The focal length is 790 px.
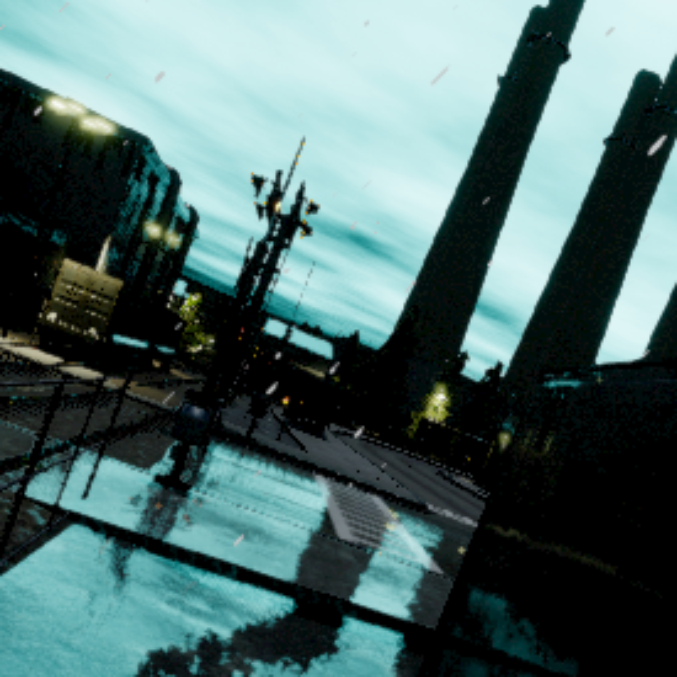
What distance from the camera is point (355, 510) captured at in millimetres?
25099

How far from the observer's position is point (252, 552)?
12.9 meters

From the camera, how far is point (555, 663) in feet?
10.3

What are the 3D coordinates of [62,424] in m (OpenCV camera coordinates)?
(-6.42, 2.22, 20.06)

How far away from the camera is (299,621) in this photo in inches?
452

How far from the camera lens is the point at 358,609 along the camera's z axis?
466 inches

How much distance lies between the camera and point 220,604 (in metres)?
11.0

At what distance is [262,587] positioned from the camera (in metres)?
11.8

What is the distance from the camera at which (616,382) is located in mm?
3824

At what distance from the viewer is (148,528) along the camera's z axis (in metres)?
12.1
